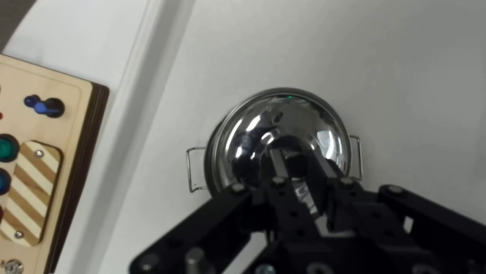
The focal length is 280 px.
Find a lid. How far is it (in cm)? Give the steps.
Pixel: (284, 119)
Endpoints: (207, 145), (344, 127)
Size in the image = sqrt((344 - 207)**2 + (145 - 127)**2) = 138 px
Physical size ~ 9.5 cm
Depth = focal length * physical size / size in the image = 280 * 9.5 / 138 = 19.3 cm
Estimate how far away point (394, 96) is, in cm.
23.4
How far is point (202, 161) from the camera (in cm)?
24.4
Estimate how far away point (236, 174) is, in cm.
18.7
